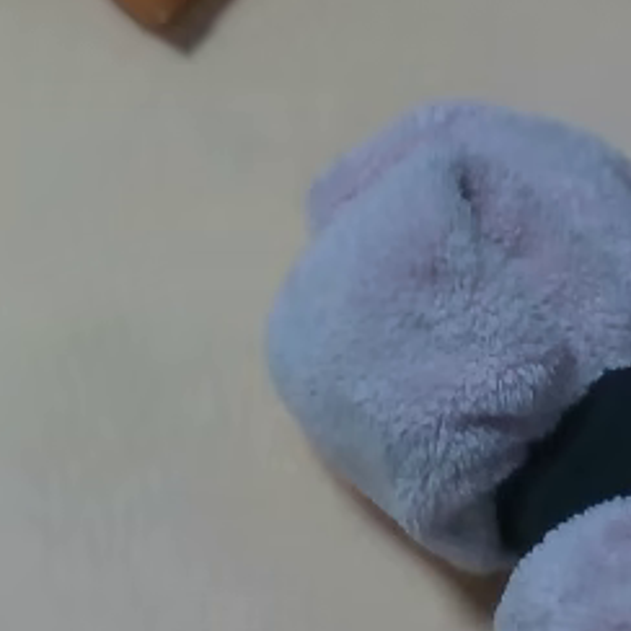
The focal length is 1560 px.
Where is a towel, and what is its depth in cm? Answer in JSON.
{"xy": [492, 262], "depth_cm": 31.7}
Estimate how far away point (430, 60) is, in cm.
46.5
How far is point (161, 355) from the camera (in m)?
0.419
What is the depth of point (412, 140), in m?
0.357
